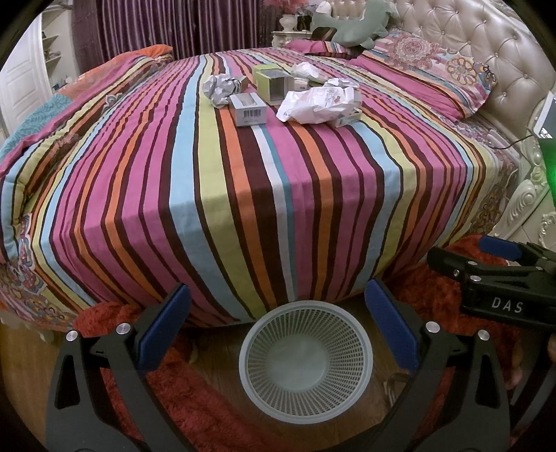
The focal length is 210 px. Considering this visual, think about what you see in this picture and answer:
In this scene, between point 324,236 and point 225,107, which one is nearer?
point 324,236

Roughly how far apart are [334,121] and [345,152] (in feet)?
0.218

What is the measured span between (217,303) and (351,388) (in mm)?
304

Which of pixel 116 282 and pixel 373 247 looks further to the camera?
pixel 373 247

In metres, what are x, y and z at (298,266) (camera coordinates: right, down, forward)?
(0.031, 0.059, 0.314)

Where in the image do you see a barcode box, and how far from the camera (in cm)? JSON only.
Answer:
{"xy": [248, 110], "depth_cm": 27.0}

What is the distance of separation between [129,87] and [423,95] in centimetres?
107.2

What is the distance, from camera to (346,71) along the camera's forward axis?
2.057 ft

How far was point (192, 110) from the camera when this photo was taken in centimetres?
34.3

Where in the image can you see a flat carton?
(347,118)

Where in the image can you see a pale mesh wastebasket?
(306,362)

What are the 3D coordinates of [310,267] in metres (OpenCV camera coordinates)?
(0.051, 0.062, 0.324)

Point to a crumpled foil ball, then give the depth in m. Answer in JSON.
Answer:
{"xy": [220, 88], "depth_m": 0.326}

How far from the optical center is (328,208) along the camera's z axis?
0.252 m

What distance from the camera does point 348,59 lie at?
2.914ft

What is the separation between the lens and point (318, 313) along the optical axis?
1.356 feet

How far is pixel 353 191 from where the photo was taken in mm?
249

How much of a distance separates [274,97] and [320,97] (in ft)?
0.369

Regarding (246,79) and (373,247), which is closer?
(373,247)

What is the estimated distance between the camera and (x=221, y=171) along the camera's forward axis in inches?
9.31

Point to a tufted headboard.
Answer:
(487, 45)

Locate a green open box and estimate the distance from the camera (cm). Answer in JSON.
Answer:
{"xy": [273, 83], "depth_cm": 31.3}

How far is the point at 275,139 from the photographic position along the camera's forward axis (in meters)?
0.267
